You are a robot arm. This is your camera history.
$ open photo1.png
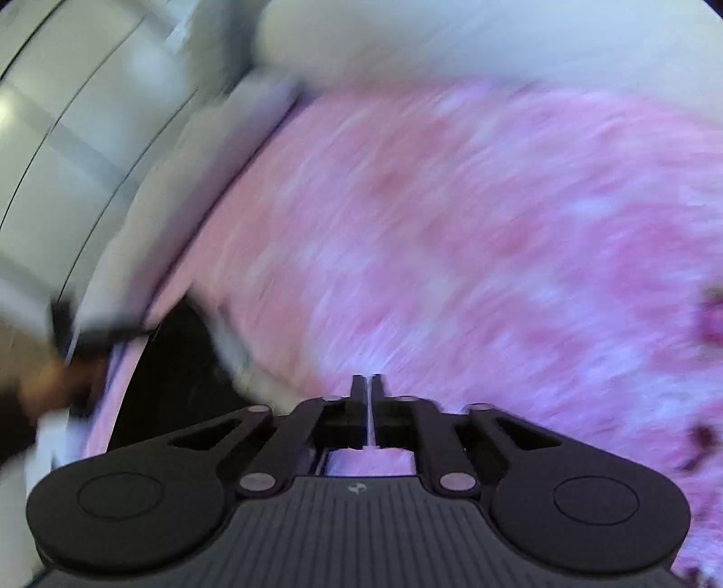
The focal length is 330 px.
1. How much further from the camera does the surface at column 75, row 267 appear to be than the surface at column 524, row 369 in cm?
130.2 cm
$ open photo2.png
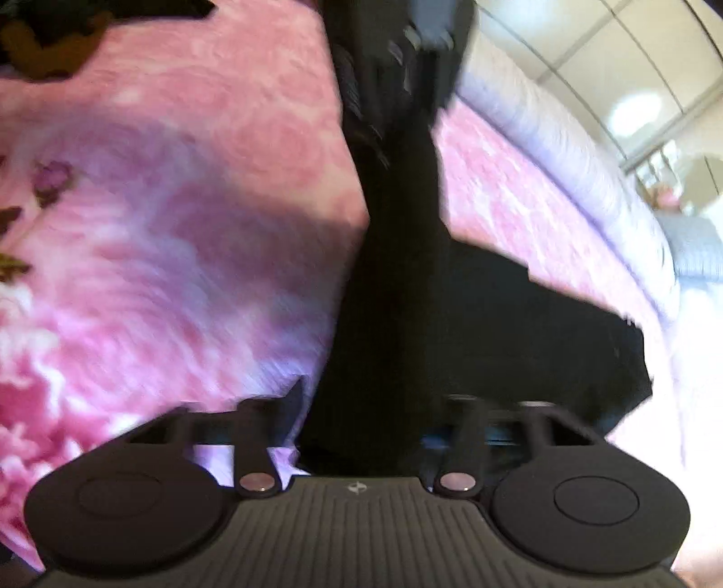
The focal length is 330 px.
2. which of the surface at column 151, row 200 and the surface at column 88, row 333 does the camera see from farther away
the surface at column 151, row 200
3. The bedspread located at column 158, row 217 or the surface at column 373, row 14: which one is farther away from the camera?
the bedspread located at column 158, row 217
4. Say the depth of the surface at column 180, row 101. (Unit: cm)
24.1 cm
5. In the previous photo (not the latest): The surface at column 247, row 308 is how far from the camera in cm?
41.0 cm
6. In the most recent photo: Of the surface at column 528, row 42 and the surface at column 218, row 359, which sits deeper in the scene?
the surface at column 528, row 42
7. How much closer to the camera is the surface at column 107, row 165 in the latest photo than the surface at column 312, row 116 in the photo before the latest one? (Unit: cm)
40.8 cm
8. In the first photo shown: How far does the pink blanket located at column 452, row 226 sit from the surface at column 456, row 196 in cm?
3.4 cm
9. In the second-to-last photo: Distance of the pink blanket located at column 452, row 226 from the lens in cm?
26.8 cm
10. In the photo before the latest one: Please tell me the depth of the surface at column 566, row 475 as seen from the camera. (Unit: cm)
5.2 cm
